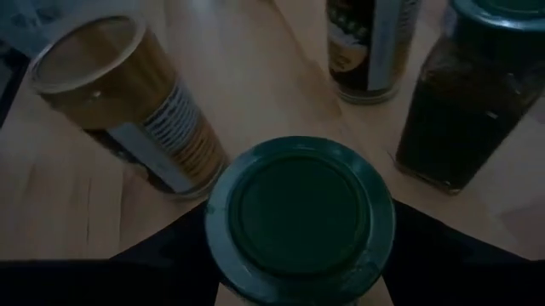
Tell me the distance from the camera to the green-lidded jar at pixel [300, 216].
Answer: 7.2 centimetres or so.
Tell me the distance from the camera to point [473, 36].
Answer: 9.8 centimetres or so.
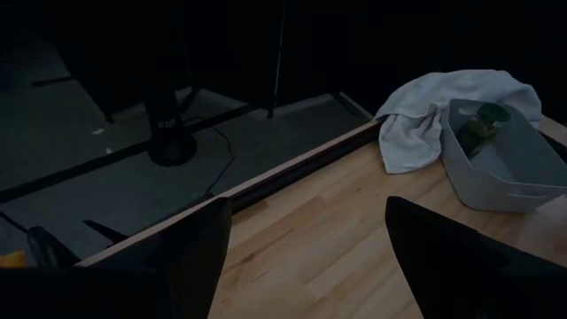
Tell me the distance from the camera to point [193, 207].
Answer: 40.1 centimetres or so.
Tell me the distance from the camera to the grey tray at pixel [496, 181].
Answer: 40.7 centimetres or so.
